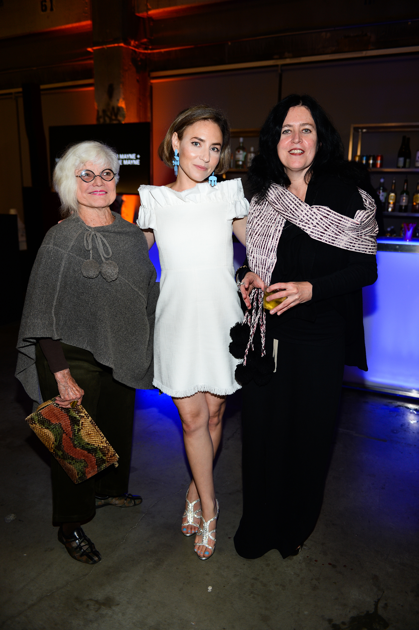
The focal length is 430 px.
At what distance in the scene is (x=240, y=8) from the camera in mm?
5270

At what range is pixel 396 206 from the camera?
5242mm

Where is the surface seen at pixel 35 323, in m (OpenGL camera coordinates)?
(-0.67, -0.03, -1.66)

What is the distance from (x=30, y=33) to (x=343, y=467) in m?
7.52

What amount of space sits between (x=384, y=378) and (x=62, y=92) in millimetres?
7056

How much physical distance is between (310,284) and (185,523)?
1.32 m

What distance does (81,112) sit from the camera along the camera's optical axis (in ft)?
24.4

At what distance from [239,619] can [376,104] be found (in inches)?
217

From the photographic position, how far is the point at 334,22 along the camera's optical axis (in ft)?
16.0

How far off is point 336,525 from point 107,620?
1.13 meters

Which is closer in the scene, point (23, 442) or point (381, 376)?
point (23, 442)

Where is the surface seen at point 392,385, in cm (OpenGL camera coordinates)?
(151, -58, -358)

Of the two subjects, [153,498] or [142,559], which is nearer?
[142,559]

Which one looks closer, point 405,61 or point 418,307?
point 418,307

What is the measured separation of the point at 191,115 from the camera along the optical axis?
5.58 ft

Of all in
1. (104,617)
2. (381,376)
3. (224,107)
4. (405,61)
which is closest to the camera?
(104,617)

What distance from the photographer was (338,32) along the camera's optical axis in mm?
4957

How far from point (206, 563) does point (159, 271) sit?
9.07ft

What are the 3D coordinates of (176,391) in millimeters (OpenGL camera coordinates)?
(-132, -306, -1747)

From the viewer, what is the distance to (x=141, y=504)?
2.29 meters

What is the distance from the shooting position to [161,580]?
5.90 ft

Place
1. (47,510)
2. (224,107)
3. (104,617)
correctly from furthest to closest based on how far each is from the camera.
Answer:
(224,107), (47,510), (104,617)

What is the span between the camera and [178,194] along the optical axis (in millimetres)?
1704
